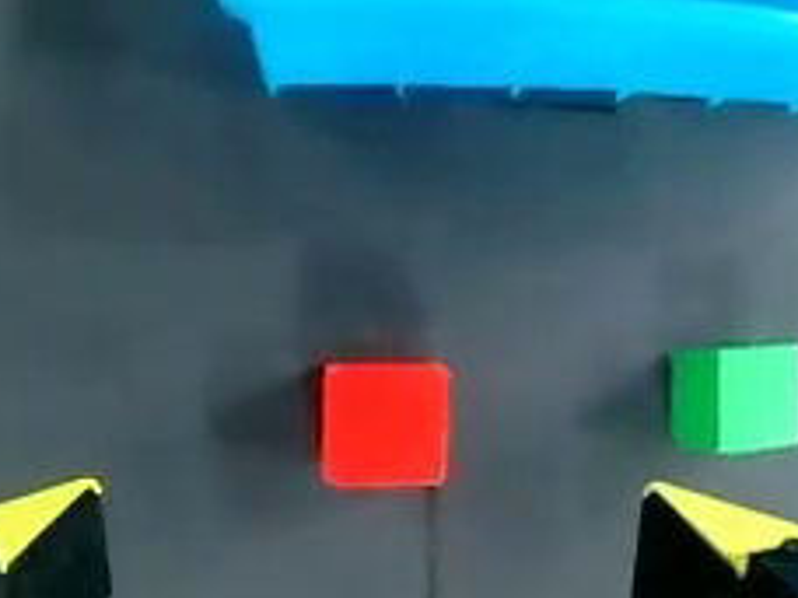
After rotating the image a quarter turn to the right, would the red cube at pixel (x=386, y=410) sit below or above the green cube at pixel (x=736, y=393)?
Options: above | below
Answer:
above
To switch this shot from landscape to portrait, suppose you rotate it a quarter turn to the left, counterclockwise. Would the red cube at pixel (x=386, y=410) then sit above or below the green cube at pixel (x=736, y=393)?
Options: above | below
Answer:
below
